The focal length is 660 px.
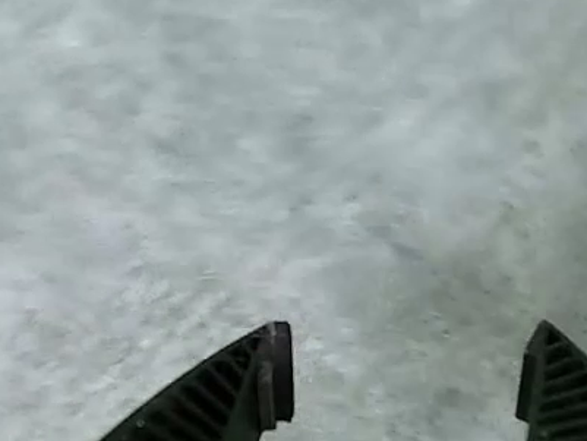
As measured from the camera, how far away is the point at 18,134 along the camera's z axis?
164 mm

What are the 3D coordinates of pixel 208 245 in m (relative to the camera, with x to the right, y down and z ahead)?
(-0.022, 0.006, 0.171)

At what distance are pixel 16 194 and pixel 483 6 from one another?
0.121 metres

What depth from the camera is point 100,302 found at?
176 millimetres

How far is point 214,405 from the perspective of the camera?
10.6 cm

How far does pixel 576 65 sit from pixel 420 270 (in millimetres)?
62

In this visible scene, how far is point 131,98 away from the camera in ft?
0.527

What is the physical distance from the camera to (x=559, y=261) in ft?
0.563

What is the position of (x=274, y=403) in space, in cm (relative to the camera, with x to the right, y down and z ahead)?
(-0.3, 3.3, 12.0)

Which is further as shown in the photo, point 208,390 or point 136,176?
point 136,176

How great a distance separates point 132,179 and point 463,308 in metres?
0.092

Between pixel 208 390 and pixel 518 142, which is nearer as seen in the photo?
pixel 208 390

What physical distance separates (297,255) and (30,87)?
76mm

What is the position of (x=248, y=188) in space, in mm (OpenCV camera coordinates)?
(-11, -8, 167)

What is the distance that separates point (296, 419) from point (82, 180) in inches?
3.38

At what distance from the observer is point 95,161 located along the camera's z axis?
16.5cm

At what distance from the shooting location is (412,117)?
161mm

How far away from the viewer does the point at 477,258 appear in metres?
0.172

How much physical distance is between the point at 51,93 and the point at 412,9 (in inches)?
3.40

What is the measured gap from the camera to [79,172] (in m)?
0.166

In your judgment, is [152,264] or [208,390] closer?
[208,390]
